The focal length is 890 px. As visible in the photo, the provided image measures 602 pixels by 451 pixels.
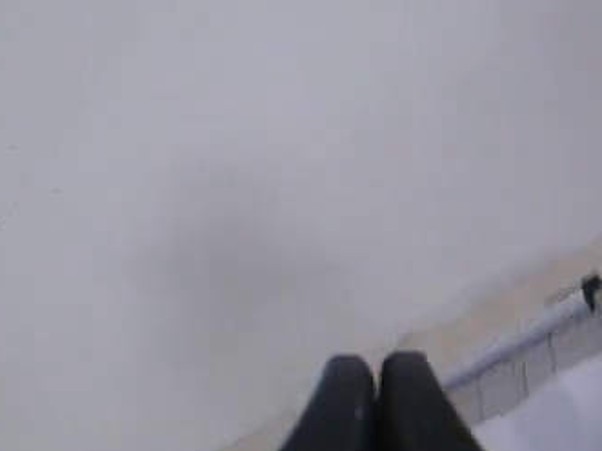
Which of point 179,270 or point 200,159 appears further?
point 179,270

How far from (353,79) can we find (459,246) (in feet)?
0.518

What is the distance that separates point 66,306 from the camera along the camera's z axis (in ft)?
2.554

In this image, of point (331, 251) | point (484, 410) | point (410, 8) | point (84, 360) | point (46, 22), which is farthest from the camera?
point (84, 360)

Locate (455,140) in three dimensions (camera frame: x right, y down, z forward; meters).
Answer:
(0.116, -0.063, 0.661)

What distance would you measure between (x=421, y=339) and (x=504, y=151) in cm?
17.7

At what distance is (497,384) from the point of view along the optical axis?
0.541 metres

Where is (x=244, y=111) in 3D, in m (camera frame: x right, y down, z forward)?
(-0.042, -0.086, 0.677)

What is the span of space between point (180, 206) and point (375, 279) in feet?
0.543

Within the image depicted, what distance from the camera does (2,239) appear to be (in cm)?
75.8

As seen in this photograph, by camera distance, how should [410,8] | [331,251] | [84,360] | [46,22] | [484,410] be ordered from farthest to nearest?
1. [84,360]
2. [331,251]
3. [46,22]
4. [410,8]
5. [484,410]

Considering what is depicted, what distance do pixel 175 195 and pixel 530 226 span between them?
27.9 centimetres

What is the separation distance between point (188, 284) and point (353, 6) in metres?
0.271

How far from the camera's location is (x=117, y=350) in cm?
79.0

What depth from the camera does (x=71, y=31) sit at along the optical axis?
0.669m

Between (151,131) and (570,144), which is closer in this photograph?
(570,144)

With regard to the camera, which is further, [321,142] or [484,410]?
[321,142]

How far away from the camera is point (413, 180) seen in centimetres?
68.0

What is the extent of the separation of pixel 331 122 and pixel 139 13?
0.524ft

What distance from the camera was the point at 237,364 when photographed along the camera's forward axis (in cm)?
77.9

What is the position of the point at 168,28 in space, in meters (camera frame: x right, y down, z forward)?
(-0.096, -0.144, 0.657)

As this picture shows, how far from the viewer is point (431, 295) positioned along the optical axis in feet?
2.368

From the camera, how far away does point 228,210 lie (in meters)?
0.716
